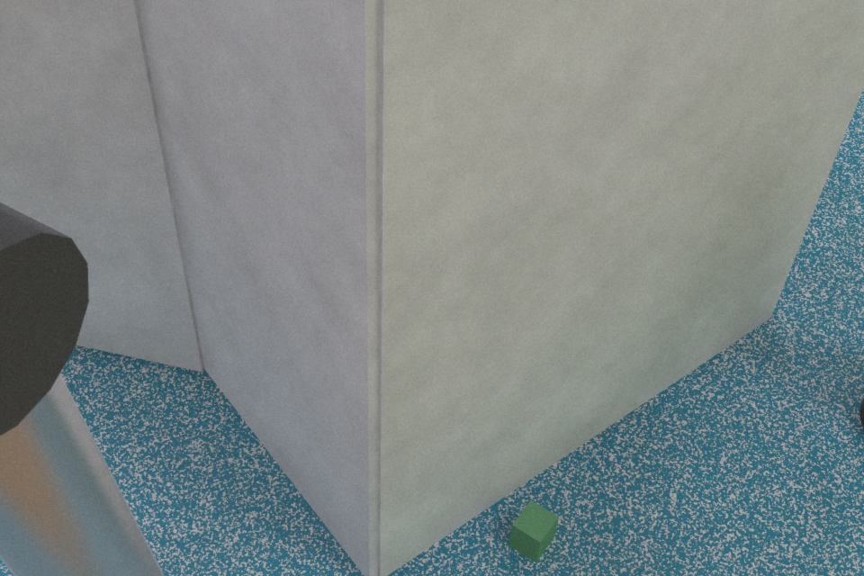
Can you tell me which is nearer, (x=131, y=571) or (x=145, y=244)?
(x=131, y=571)

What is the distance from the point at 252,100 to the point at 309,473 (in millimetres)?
371

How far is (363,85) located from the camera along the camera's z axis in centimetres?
59.0

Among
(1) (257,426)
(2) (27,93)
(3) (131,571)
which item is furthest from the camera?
(1) (257,426)

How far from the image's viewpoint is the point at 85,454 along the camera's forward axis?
0.532m

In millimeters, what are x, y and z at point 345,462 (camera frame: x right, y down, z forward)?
(-61, 121, 897)

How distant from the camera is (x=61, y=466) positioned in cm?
51.2

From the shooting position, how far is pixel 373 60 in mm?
579

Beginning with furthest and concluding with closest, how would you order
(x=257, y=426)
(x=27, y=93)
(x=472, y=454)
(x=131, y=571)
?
(x=257, y=426) > (x=472, y=454) > (x=27, y=93) > (x=131, y=571)

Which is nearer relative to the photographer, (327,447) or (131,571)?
(131,571)

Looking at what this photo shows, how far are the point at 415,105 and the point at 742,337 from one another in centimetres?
62.4

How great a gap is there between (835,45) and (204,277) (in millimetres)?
482

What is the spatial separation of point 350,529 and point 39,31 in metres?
0.420

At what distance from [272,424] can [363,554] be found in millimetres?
126

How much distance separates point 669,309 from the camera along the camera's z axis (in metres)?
0.998

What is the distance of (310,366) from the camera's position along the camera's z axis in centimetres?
85.8

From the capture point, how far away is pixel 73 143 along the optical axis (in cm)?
91.0

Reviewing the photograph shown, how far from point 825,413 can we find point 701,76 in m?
0.442

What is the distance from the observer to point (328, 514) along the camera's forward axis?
1000 mm

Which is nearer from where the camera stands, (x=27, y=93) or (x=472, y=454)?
(x=27, y=93)

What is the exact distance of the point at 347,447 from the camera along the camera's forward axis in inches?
34.48

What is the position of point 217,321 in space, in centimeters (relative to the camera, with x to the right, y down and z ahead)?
(-16.7, 2.6, 100.3)

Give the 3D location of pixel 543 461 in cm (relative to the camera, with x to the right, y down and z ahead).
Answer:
(9.0, 14.1, 104.7)
